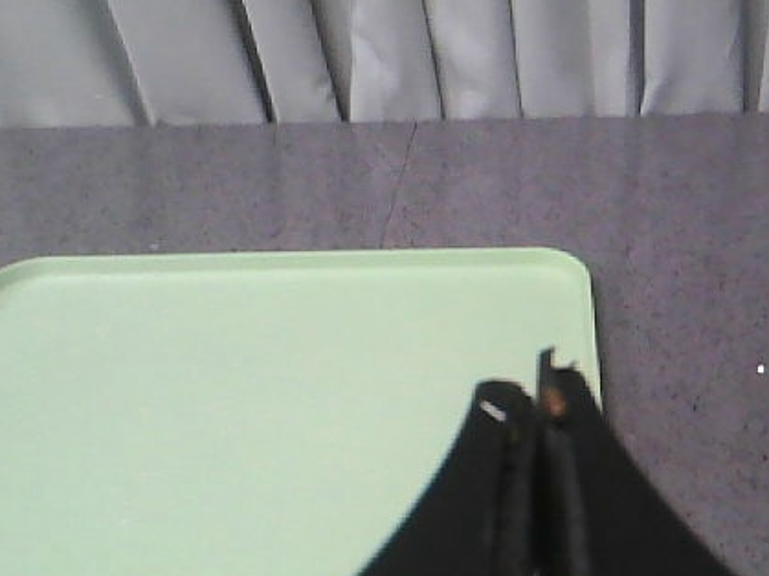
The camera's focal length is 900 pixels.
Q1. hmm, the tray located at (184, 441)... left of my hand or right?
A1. Left.

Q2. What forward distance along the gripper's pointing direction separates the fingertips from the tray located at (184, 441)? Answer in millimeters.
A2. About 278 millimeters.

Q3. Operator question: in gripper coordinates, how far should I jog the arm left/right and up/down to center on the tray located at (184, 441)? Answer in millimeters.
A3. 168 millimeters left, then 198 millimeters down.

